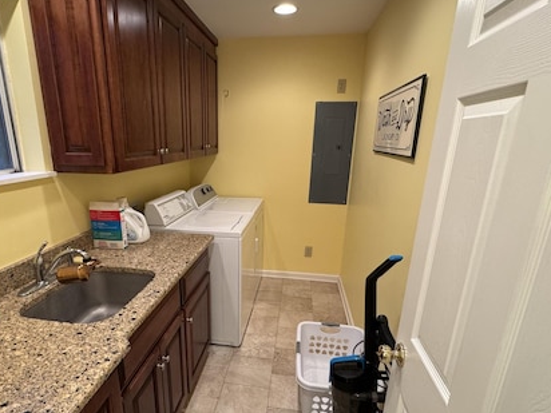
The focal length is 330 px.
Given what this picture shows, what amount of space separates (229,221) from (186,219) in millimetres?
321

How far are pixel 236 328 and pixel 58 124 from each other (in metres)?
1.69

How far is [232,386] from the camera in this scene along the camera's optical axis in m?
1.96

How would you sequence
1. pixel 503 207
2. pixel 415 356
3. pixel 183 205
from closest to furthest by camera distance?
pixel 503 207 → pixel 415 356 → pixel 183 205

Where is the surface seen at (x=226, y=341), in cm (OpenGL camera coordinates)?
(-38, -103, -236)

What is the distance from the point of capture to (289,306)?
10.1ft

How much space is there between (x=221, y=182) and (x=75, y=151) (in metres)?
2.09

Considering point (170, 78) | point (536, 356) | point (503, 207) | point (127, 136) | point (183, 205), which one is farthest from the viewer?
point (183, 205)

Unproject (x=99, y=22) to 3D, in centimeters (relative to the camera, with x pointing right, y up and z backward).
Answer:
(-72, 73, -137)

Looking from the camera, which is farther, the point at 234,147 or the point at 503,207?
the point at 234,147

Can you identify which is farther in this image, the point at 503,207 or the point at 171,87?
the point at 171,87

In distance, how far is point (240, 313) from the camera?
2.32 m

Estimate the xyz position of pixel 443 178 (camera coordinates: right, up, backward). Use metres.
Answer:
(0.38, 0.06, -0.84)

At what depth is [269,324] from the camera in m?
2.76

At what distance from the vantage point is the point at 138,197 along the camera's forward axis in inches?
90.7

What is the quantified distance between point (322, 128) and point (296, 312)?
175 centimetres

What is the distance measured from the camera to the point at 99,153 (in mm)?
1431

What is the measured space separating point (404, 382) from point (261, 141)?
2796 millimetres

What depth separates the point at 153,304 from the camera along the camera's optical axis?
1.14m

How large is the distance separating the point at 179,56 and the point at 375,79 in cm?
143

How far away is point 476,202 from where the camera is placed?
0.68 metres

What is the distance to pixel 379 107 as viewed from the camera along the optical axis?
8.02 feet

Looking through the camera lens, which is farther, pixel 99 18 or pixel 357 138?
pixel 357 138
